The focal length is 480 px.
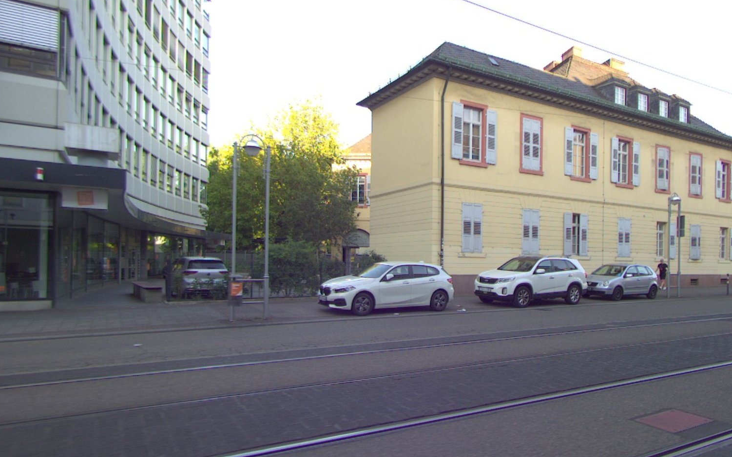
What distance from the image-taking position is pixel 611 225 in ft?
82.1

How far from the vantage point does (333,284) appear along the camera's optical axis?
13.3m

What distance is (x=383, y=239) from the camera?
22.6 metres

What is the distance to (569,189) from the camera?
23.6 metres

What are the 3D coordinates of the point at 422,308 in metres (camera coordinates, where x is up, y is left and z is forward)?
(-2.32, -1.71, 14.24)

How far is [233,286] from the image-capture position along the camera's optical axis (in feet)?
37.9

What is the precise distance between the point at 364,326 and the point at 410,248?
33.1ft

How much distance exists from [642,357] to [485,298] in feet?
35.3

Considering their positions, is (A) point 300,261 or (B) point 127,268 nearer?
(A) point 300,261

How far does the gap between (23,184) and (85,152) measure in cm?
205

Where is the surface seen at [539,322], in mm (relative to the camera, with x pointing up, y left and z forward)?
(-2180, -4197, 11352)

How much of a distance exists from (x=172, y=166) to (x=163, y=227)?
5.89m

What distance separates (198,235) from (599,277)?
3568 cm

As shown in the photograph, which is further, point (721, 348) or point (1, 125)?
point (1, 125)

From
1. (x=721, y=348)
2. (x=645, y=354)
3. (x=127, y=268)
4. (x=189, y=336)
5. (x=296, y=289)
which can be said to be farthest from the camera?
(x=127, y=268)

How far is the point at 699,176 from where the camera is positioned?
96.0 ft

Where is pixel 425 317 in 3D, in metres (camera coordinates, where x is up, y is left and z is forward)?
(-2.23, -1.56, 12.38)

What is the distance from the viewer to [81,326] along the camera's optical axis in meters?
10.4

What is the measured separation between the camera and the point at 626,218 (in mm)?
25637

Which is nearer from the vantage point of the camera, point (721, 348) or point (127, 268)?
point (721, 348)

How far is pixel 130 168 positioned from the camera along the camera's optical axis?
28757 millimetres

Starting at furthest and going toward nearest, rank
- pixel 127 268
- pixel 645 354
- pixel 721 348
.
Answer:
pixel 127 268 → pixel 721 348 → pixel 645 354

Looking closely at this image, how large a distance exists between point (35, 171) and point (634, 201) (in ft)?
87.5
